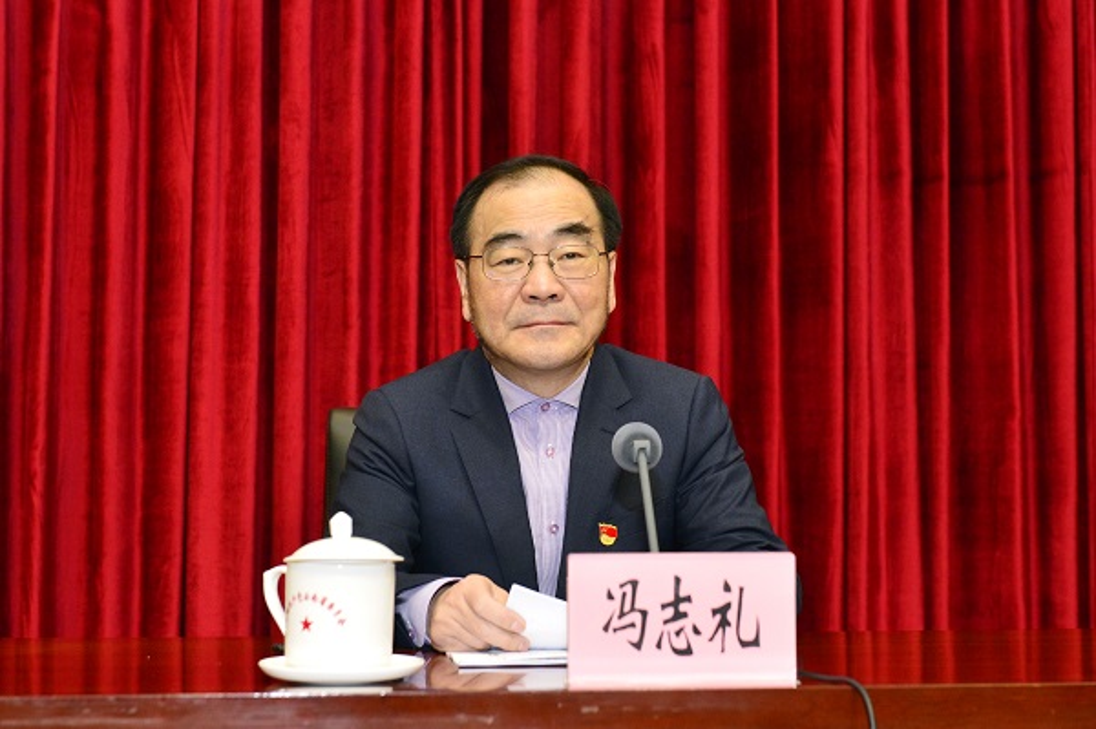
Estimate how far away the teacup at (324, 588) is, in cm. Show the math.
Edge pixels: (334, 513), (333, 665)
Actual size ≈ 12.8 cm
Apparent size = √((334 − 333)² + (665 − 513)²) = 152 px
Focal length ≈ 1670 px
Distance from the camera = focal length × actual size ÷ apparent size = 1670 × 12.8 ÷ 152 = 140.6 cm
